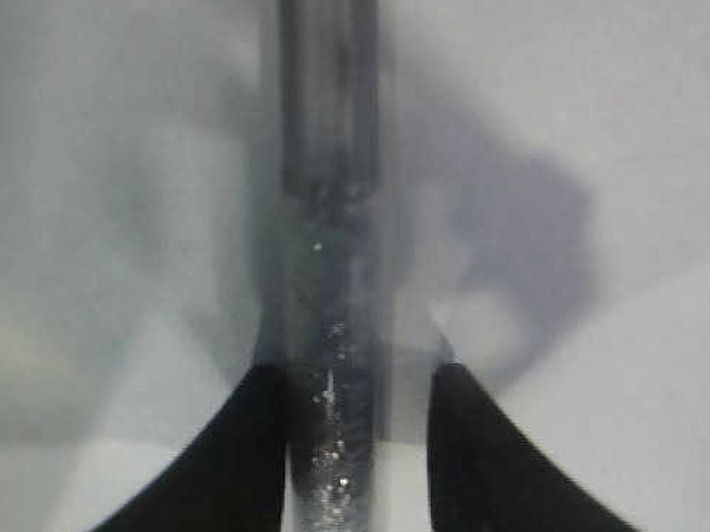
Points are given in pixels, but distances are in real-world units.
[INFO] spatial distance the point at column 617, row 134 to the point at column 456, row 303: 0.04 m
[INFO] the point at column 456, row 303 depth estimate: 0.12 m
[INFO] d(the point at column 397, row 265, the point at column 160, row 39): 0.05 m
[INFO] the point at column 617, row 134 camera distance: 0.11 m
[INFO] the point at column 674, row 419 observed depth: 0.13 m
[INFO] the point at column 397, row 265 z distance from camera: 0.11 m
